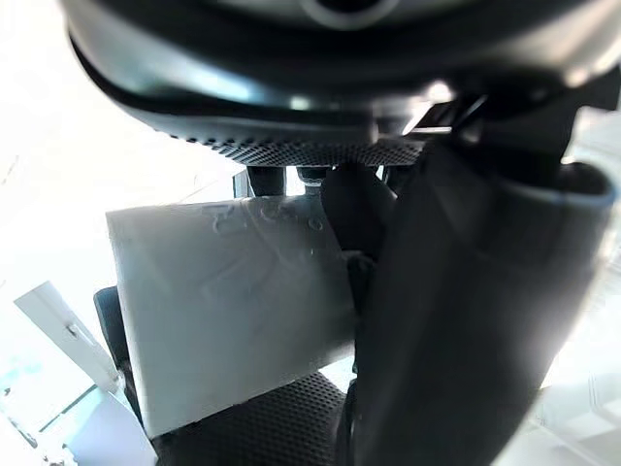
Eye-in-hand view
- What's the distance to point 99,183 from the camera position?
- ~830 millimeters
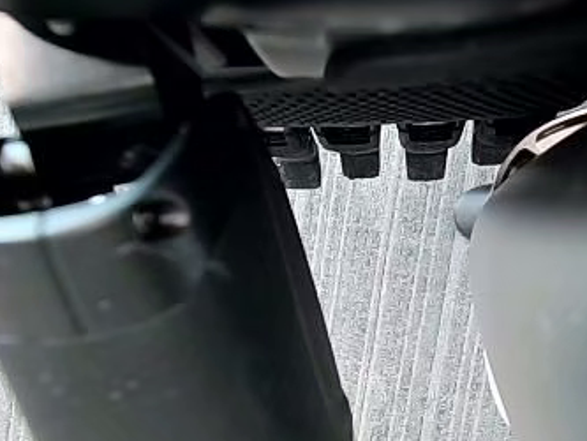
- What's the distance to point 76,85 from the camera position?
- ~58 millimeters
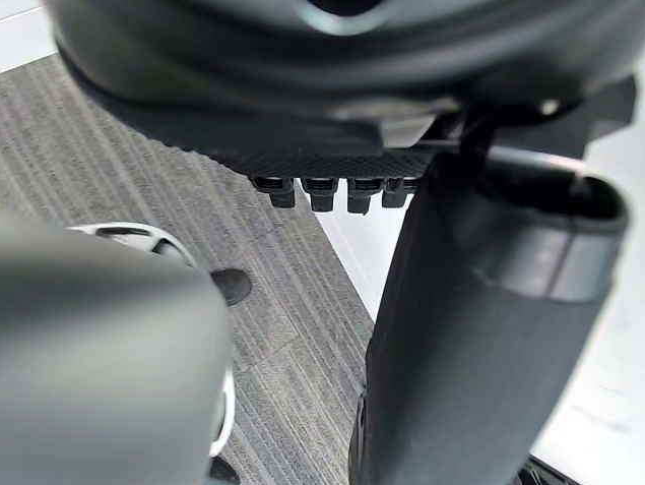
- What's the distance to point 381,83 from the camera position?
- ~45 millimeters
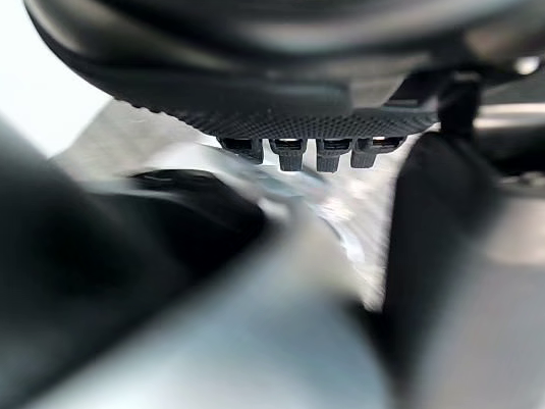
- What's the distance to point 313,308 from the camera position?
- ~70 millimeters
